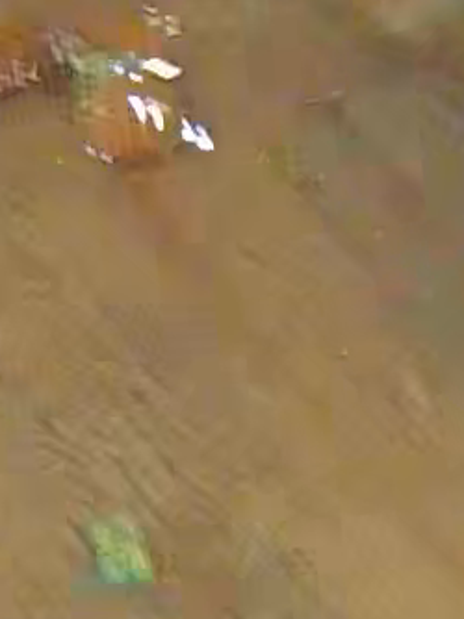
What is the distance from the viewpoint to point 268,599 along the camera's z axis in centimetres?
79.9

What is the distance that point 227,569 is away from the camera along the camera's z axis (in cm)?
80.6

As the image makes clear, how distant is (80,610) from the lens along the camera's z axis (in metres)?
0.783

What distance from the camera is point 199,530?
2.637ft
